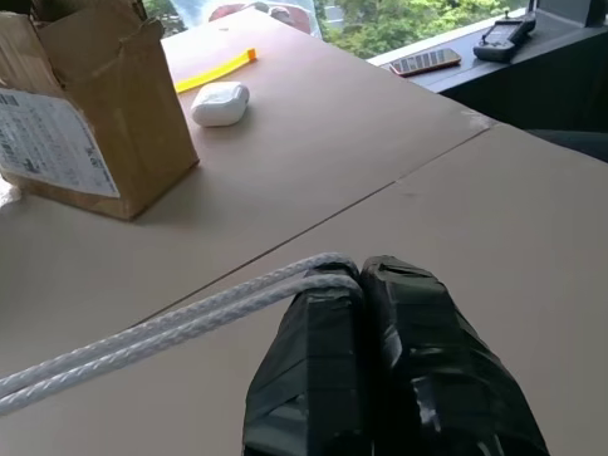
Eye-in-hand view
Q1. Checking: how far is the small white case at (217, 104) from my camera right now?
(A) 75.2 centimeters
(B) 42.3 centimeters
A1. B

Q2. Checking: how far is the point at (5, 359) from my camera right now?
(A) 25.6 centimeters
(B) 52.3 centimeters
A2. A

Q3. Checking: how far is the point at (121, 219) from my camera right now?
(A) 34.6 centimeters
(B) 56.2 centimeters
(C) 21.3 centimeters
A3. A

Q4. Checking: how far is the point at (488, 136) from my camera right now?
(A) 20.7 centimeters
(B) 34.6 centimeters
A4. B

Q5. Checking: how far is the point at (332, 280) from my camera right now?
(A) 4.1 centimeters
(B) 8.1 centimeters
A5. B

